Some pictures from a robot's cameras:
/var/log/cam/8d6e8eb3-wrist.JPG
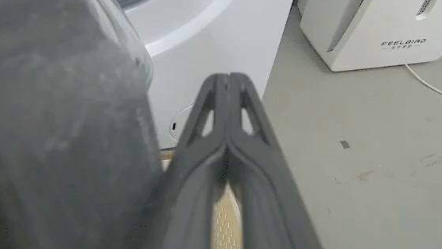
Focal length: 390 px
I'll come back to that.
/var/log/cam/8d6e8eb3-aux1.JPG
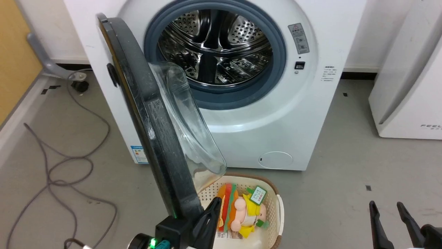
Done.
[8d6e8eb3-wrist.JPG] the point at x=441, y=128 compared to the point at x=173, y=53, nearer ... the point at x=173, y=53
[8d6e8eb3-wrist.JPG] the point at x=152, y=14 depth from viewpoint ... 525 mm
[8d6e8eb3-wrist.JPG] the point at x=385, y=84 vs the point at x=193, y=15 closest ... the point at x=193, y=15
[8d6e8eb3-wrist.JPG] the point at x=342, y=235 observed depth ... 706 mm
